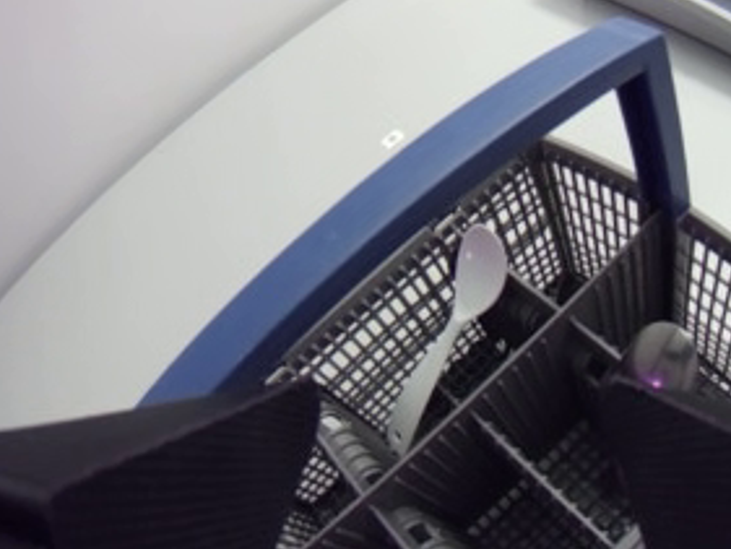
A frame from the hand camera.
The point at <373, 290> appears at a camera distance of 0.25 m.
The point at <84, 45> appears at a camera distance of 0.55 m.
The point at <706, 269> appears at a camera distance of 0.21 m.
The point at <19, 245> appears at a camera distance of 0.63 m.
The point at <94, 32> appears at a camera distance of 0.54 m.
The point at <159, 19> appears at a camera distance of 0.57 m.
